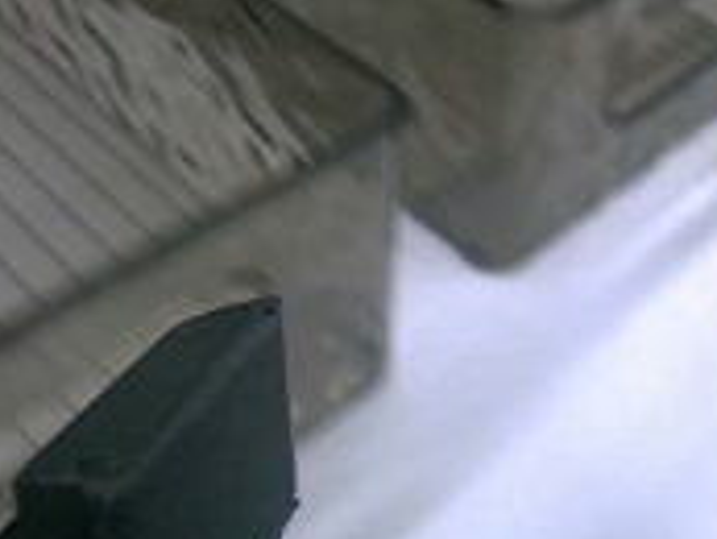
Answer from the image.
<question>Of pixel [151, 503] and pixel [491, 516], which has the smaller depth? Reply in plain English.</question>
<answer>Pixel [151, 503] is closer to the camera.</answer>
<question>Tell me: pixel [611, 491] or pixel [205, 354], which is nearer the camera? Reply in plain English.</question>
<answer>The closer one is pixel [205, 354].</answer>
<question>Checking: how far is pixel [698, 105] from my camera right now, in inches? Reply in plain English.</question>
<answer>Depth: 10.1 inches.</answer>
<question>So how far is pixel [151, 503] from pixel [205, 354], in inches? Reply in plain English.</question>
<answer>My estimate is 0.7 inches.</answer>
